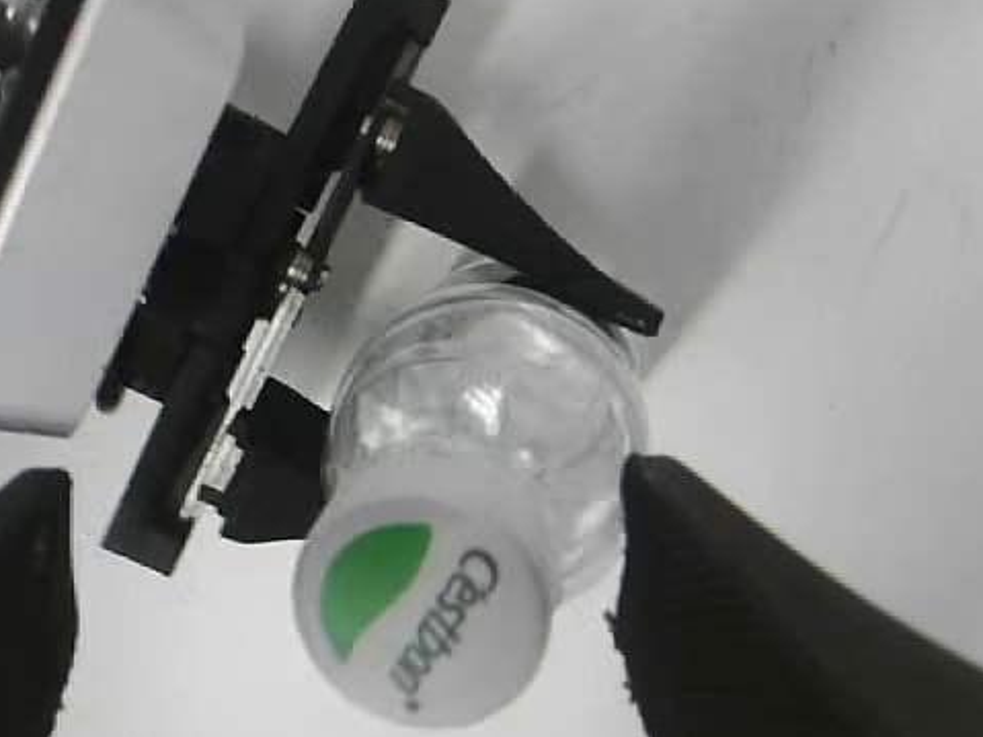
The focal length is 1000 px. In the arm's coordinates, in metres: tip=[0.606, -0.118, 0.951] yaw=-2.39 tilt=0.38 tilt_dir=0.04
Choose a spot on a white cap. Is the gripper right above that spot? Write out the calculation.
White cap: pixel (419, 608)
Going straight down, the gripper lands at: (348, 542)
Gap right in the image ≈ 0.009 m
Gap up in the image ≈ -0.006 m
Image right, in the arm's axes = (cos(yaw), sin(yaw)) = (cos(-2.39), sin(-2.39)) = (-0.731, -0.683)
Image up, in the arm's axes = (-sin(yaw), cos(yaw)) = (0.683, -0.731)
Move = gap right * image right + gap up * image up = 0.009 * (-0.731, -0.683) + (-0.006) * (0.683, -0.731) = (-0.011, -0.002) m
Target = tip + move = (0.606, -0.118) + (-0.011, -0.002) = (0.595, -0.120) m
Distance to move = sqrt((-0.011)^2 + (-0.002)^2) = 0.011 m
Lined up (within 0.02 m)? 0.011 < 0.02, so yes
